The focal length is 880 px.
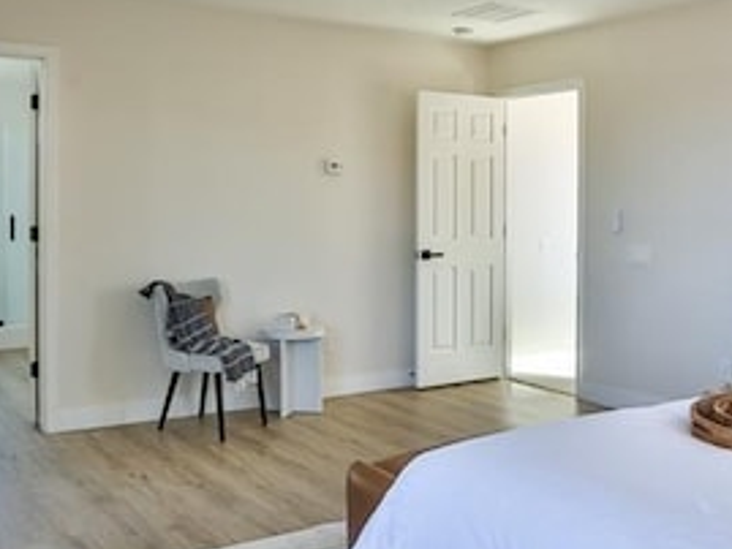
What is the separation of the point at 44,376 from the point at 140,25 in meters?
2.09

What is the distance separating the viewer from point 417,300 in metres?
6.14

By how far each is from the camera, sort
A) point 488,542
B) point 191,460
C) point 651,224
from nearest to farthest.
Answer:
1. point 488,542
2. point 191,460
3. point 651,224

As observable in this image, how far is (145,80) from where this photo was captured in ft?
16.9

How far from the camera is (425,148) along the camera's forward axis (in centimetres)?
606

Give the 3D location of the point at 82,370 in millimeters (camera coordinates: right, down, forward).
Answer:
(-1622, 545, 5110)

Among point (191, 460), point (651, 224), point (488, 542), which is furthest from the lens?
point (651, 224)

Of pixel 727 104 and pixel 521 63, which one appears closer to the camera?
pixel 727 104

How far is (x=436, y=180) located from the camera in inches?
242

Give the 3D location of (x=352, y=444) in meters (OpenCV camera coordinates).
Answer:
(-0.07, 0.91, 4.81)

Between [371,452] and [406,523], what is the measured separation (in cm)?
265

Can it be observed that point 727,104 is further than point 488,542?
Yes

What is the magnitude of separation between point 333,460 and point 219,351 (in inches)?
36.7

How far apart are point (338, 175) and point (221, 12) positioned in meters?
1.32

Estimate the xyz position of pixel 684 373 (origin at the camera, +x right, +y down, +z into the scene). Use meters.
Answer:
(1.89, 0.58, 5.18)

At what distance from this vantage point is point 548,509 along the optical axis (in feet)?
5.85

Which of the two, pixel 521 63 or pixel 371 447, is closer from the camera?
pixel 371 447

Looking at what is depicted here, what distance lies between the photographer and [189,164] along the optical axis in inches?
210

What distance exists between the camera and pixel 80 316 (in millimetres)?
5068

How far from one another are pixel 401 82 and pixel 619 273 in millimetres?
2007

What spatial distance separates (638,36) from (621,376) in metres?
2.16

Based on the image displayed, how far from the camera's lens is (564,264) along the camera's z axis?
755 cm

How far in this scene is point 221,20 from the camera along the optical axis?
5.37m
